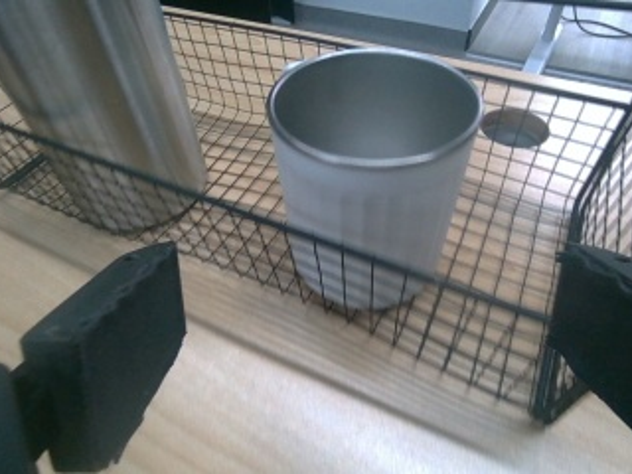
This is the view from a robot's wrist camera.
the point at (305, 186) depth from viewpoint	16.4 cm
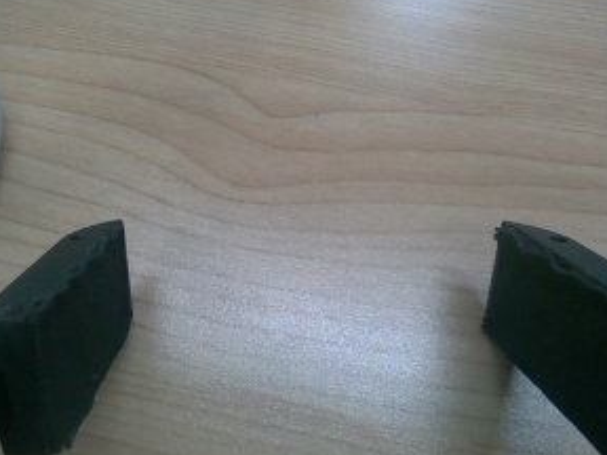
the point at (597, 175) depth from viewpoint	12.7 cm
